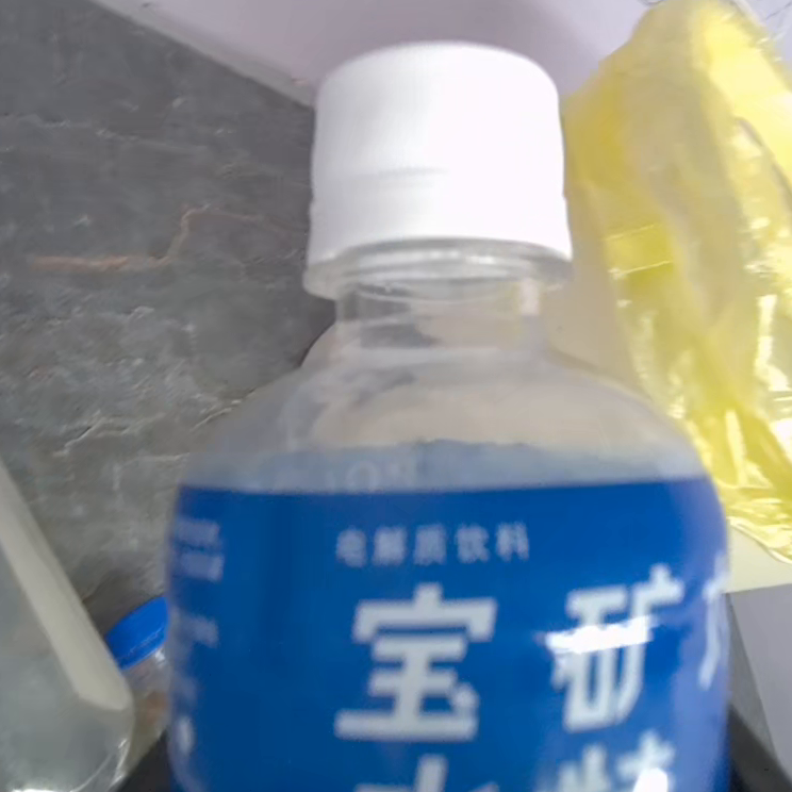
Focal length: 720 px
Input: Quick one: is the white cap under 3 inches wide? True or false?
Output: true
